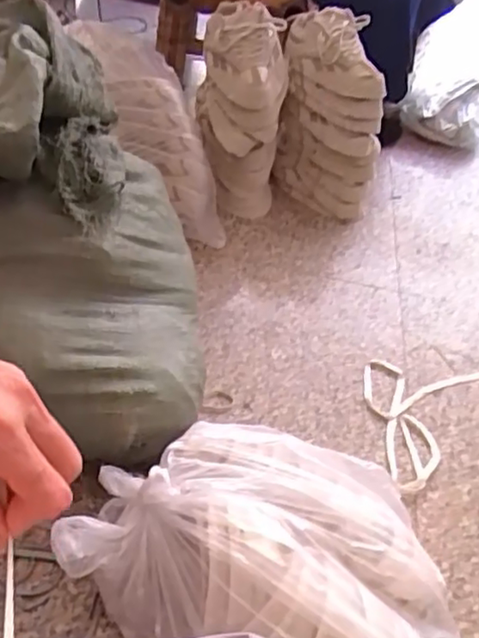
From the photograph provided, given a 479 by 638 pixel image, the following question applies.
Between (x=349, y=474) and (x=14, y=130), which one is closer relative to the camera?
(x=14, y=130)

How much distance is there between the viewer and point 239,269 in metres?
1.247

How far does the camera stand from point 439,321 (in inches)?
49.11

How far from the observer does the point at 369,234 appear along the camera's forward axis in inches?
55.04

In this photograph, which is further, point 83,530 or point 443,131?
point 443,131

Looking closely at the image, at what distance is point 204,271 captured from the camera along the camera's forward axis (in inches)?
48.26

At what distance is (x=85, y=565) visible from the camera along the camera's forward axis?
0.698 metres

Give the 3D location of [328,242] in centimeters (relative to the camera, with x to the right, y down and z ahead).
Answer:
(18.5, -16.0, 135.2)

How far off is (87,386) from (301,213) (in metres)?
0.779

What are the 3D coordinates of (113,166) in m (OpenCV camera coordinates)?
(-0.158, -0.191, 0.798)

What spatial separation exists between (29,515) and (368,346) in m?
0.905

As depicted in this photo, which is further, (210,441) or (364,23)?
(364,23)

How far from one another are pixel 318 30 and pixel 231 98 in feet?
0.750

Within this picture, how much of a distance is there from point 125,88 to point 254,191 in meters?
0.342

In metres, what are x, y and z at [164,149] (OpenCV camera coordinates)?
(-0.132, -0.298, 1.124)

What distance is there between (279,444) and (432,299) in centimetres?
61.5

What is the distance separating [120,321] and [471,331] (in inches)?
28.49

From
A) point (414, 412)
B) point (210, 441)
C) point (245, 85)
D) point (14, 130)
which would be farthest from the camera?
point (245, 85)

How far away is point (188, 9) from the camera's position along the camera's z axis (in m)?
1.355

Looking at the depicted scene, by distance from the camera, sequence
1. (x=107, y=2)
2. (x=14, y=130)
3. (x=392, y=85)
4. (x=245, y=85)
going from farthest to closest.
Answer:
1. (x=107, y=2)
2. (x=392, y=85)
3. (x=245, y=85)
4. (x=14, y=130)

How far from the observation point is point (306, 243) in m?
1.339

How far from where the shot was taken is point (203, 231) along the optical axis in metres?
1.219

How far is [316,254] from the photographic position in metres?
1.324
